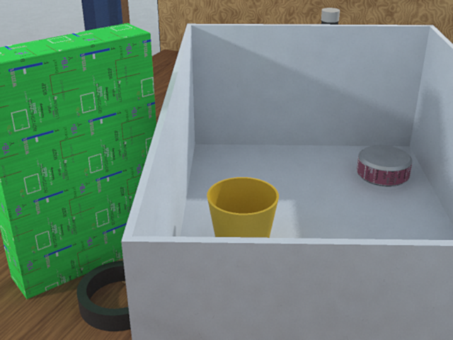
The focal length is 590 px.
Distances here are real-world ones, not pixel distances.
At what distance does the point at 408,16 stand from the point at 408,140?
0.353 m

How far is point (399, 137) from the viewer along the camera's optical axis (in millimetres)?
1047

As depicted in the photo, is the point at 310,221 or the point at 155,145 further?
the point at 310,221

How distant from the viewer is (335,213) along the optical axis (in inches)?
34.05

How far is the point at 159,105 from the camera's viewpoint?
122.8 centimetres

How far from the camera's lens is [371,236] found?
81.5 centimetres

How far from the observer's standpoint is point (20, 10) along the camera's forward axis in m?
5.111

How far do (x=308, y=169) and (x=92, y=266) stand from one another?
1.325 feet

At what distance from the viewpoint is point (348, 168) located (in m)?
0.982

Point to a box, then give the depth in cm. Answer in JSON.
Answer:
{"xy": [71, 150], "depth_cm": 66.5}

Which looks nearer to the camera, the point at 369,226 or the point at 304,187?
the point at 369,226

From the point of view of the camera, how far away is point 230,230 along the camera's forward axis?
2.373 feet

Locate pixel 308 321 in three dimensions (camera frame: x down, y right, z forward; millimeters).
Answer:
(123, 66, 475)

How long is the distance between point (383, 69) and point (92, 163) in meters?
0.539

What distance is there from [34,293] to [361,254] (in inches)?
17.20

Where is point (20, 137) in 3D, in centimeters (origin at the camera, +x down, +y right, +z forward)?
(-3.4, -21.8, 62.0)

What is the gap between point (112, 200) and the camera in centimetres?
72.8

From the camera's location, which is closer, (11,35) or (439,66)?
(439,66)
